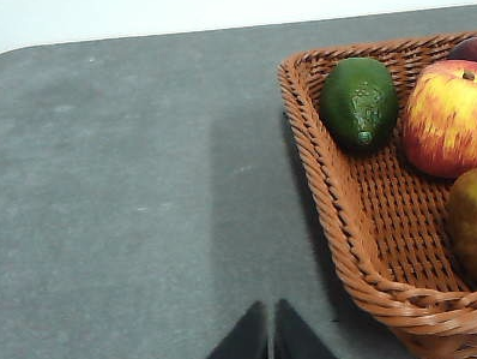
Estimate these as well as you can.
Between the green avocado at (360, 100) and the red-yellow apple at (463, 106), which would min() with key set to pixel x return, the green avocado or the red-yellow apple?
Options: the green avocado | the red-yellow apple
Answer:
the green avocado
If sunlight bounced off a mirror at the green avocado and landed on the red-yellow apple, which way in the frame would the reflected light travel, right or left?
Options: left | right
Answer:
right
